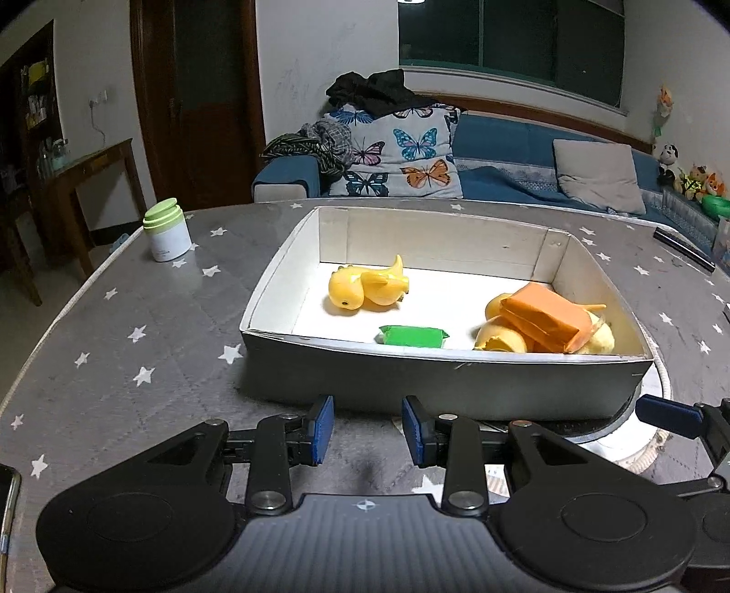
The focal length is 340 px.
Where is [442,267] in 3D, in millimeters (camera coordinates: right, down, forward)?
(82, -60, 364)

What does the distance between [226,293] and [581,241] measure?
0.519 metres

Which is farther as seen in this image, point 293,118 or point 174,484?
point 293,118

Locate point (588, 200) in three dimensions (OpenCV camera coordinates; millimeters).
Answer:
(1254, -689, 1547)

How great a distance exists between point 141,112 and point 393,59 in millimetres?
1612

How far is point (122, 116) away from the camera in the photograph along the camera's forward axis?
4.929ft

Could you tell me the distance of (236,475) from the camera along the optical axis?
0.192m

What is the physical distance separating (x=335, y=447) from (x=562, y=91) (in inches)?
115.35

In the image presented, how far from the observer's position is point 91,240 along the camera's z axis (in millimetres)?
2047

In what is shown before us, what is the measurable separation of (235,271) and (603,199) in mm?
1998

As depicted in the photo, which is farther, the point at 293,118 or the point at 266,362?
the point at 293,118

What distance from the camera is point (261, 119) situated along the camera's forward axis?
1680 mm

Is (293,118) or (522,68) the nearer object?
(293,118)

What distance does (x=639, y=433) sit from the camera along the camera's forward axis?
20.5 centimetres

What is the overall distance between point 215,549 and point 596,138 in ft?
8.342

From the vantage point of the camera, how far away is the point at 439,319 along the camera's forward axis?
30.9 centimetres

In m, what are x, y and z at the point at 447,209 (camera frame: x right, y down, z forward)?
(0.130, -0.184, 0.525)

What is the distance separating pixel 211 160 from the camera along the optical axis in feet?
6.450

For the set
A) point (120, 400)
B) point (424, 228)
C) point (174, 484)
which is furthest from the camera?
point (424, 228)

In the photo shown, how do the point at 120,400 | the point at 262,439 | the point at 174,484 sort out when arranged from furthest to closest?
the point at 120,400 > the point at 262,439 > the point at 174,484

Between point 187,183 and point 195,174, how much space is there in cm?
10.4

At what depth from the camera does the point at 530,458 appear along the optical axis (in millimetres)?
73

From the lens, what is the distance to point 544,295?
0.216 meters
